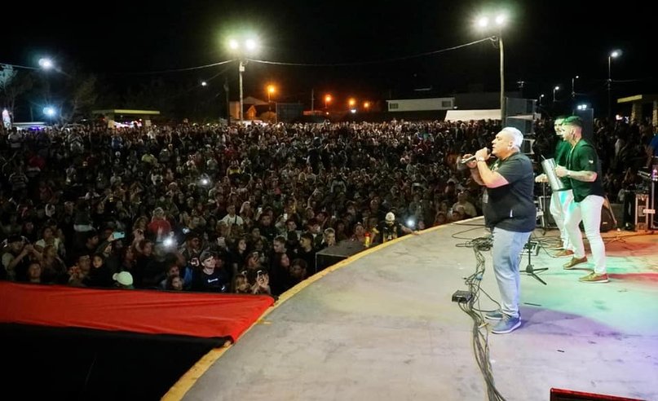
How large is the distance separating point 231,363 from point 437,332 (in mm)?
1444

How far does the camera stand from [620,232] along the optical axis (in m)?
7.40

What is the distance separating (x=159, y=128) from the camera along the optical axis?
83.3 ft

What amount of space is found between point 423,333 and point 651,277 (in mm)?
2612

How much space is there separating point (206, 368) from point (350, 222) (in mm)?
5697

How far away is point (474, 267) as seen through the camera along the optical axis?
5.79 m

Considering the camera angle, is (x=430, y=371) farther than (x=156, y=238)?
No

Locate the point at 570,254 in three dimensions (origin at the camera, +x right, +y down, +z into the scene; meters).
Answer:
(2.54, 0.57, 6.06)

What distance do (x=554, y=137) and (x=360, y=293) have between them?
1441 cm

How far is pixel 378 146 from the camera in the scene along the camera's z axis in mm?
18797

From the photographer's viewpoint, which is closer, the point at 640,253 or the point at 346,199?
the point at 640,253

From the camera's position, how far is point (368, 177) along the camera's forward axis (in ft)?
42.6

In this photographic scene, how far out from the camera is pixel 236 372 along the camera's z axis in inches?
141

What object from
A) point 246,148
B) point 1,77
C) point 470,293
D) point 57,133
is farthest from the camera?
point 1,77

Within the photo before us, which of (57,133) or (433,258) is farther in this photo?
(57,133)

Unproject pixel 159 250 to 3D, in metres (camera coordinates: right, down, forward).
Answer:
(-2.22, 0.66, 7.55)

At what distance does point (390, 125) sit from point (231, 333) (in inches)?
974

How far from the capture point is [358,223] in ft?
28.7

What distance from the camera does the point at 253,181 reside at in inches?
498

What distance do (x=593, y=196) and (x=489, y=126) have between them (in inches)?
672

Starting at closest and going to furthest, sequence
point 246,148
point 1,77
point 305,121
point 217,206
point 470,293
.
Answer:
point 470,293 → point 217,206 → point 246,148 → point 1,77 → point 305,121

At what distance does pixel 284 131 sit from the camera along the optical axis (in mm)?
23219

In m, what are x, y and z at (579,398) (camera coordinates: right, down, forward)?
(1.05, 0.83, 2.42)
